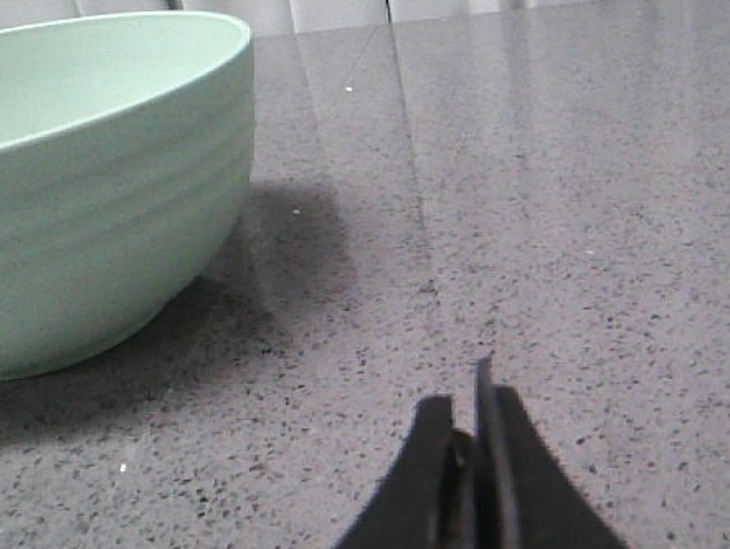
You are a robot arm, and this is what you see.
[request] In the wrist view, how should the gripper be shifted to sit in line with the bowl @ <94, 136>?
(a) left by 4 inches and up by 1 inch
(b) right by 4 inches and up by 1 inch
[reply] a
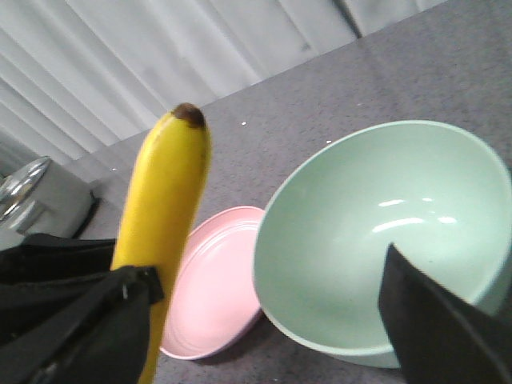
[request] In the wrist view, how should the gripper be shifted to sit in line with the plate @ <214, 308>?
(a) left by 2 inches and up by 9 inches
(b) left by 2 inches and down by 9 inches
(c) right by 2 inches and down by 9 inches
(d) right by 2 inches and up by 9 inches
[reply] b
